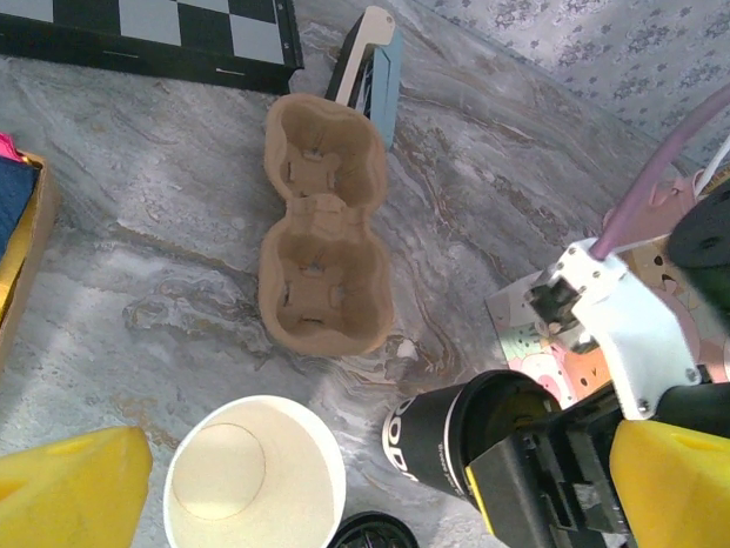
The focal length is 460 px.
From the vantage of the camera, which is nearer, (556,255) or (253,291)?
(253,291)

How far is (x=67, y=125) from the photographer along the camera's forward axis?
331mm

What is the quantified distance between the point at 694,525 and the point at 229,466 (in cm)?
29.4

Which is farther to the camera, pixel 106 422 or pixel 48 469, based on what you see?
pixel 106 422

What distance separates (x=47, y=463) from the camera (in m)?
0.07

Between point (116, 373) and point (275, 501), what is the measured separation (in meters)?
0.13

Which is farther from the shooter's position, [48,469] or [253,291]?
[253,291]

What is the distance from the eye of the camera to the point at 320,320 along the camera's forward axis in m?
0.38

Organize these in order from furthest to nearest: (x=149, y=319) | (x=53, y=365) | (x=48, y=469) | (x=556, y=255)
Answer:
(x=556, y=255) > (x=149, y=319) > (x=53, y=365) > (x=48, y=469)

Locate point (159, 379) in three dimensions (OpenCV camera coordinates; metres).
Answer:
(-0.139, 0.071, 0.313)

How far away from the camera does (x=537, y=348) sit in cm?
41.9

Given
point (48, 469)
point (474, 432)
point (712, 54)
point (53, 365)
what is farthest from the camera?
point (712, 54)

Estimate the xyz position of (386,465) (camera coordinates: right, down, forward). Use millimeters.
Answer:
(17, 153, 369)

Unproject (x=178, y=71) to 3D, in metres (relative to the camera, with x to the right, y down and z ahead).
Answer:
(-0.149, -0.162, 0.368)

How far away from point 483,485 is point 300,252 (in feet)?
0.71

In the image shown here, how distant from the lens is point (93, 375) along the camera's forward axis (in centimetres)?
29.6

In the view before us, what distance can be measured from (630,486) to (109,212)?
34.5cm

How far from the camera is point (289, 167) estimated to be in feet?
1.32

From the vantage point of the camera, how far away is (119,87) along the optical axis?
356 millimetres

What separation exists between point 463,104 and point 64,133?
0.40 meters

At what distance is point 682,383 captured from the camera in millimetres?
194

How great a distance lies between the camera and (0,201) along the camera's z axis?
25.3 centimetres

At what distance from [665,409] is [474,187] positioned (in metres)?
0.35
